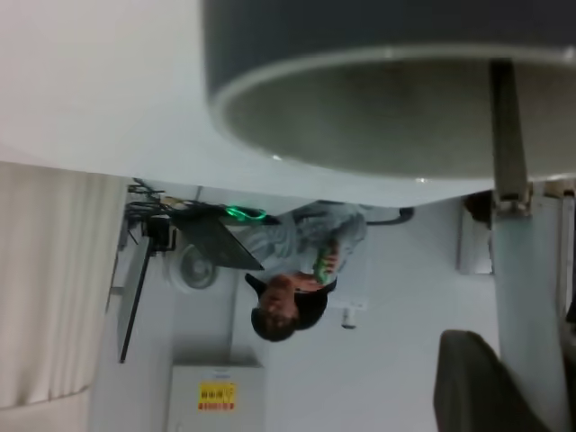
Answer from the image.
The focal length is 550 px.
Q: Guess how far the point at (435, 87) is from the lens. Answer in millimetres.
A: approx. 151 millimetres
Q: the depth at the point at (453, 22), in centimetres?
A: approx. 5.8 centimetres
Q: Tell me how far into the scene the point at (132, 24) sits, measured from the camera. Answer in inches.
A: approx. 11.4 inches
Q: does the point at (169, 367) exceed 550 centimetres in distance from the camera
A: nope
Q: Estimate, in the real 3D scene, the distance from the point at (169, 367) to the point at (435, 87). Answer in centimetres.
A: approx. 258.9 centimetres
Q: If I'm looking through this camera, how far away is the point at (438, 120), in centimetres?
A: approx. 15.4 centimetres
